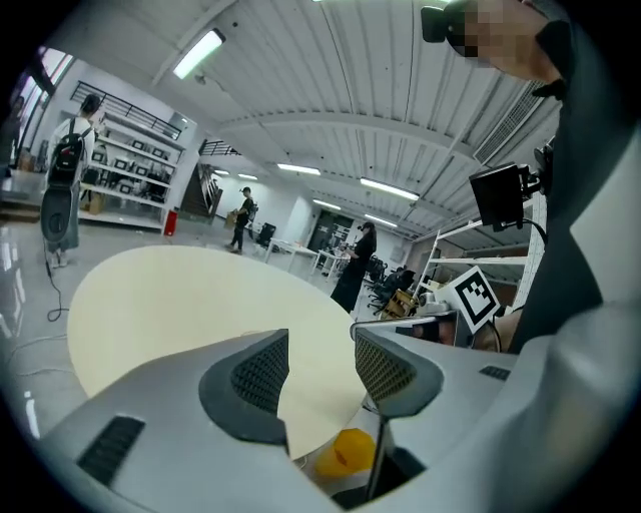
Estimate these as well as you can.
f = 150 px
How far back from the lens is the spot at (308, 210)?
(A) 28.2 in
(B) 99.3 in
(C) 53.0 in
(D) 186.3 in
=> D
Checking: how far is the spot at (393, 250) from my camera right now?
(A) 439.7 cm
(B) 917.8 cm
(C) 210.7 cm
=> A
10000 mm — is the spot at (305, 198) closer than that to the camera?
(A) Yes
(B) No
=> A
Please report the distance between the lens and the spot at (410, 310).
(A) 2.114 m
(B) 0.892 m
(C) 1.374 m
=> A
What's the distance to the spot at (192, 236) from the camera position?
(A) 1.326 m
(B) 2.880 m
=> B
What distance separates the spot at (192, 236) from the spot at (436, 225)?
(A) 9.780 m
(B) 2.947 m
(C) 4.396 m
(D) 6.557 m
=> D
